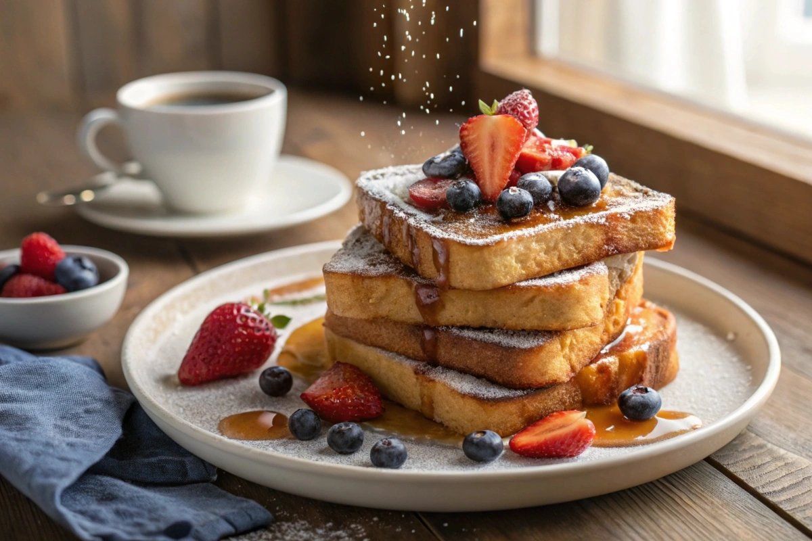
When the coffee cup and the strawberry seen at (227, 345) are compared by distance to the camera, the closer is the strawberry.
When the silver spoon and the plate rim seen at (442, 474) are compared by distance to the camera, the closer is the plate rim.
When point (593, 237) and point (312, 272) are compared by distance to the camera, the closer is point (593, 237).
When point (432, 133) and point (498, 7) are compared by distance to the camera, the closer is point (432, 133).
